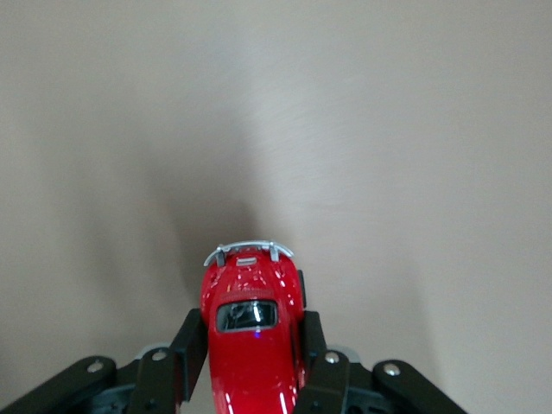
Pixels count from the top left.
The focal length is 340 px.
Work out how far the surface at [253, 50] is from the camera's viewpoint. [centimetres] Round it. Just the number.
19
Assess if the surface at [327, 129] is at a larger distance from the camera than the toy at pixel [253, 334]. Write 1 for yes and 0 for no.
1
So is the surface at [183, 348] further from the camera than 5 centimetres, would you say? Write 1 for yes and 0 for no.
1
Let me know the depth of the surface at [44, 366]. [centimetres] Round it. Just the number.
20
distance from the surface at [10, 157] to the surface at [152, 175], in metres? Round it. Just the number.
0.08
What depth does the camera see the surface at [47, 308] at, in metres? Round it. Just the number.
0.20
